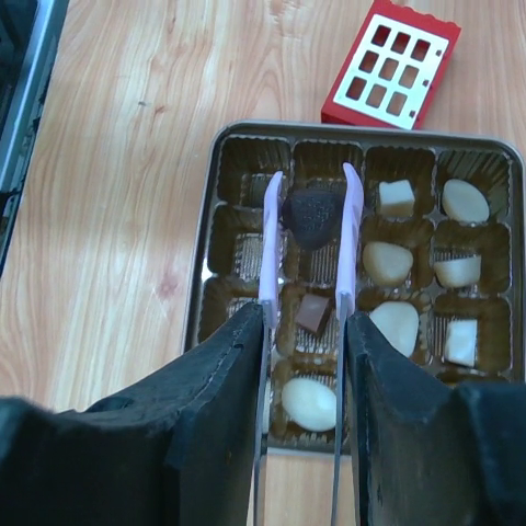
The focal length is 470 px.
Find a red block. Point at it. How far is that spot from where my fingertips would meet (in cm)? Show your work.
Where the fingertips would meet: pixel (305, 317), depth ≈ 14.9 cm
Red block: pixel (388, 79), depth ≈ 31.1 cm
Forward = object depth − fingertip depth = 31.1 − 14.9 = 16.2 cm
Right of the fingertips ≈ 4.8 cm
Down from the fingertips ≈ -13.8 cm
Distance = √(forward² + right² + down²) = √(16.2² + 4.8² + (-13.8)²) = 21.8 cm
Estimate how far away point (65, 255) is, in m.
0.320
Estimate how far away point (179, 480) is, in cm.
6.3
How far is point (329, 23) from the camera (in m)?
0.357
